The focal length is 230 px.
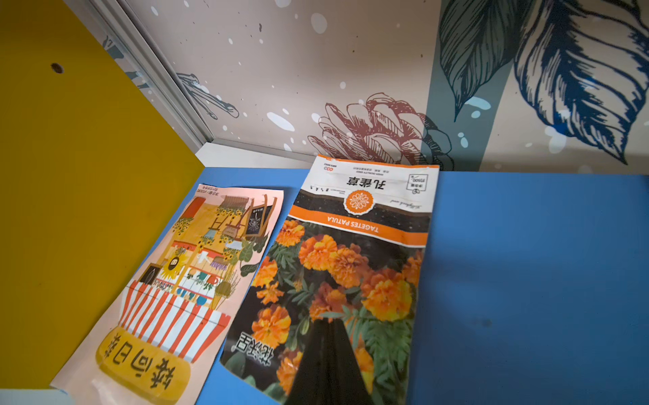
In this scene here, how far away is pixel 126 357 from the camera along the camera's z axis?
155mm

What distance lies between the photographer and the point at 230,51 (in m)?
0.400

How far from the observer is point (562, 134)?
0.279 m

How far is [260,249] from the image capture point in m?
0.185

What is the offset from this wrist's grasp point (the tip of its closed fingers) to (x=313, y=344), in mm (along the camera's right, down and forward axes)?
(-6, 9, 6)

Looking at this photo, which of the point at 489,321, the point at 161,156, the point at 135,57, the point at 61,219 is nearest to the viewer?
the point at 489,321

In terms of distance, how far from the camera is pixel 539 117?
277 mm

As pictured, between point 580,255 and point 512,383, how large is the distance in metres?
0.082

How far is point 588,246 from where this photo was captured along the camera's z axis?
0.440ft

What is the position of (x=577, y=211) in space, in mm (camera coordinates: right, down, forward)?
(163, 7, 146)

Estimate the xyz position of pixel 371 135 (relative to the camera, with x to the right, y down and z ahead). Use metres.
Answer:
(0.081, -0.106, 0.398)

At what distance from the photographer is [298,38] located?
0.333m

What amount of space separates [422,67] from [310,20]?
0.161m

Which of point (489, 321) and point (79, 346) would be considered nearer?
point (489, 321)

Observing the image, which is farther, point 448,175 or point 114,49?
point 114,49

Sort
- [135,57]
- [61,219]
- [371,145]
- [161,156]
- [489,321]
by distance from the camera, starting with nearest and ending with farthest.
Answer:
[489,321] < [61,219] < [161,156] < [371,145] < [135,57]

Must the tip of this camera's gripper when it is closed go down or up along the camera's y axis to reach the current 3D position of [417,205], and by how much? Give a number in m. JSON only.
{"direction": "up", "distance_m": 0.047}

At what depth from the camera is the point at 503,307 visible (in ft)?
0.415

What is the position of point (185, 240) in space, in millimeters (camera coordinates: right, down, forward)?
(-127, 34, 205)

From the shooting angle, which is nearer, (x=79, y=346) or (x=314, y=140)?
(x=79, y=346)

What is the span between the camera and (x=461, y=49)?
0.866ft

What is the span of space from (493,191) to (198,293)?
9.14 inches

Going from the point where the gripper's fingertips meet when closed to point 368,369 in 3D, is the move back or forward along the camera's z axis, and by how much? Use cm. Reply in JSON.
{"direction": "forward", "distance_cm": 2.7}

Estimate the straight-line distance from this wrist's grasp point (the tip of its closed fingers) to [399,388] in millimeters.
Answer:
57

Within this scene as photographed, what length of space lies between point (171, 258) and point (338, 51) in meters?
0.315

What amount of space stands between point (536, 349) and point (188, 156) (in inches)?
12.12

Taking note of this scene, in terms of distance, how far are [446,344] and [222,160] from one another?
516mm
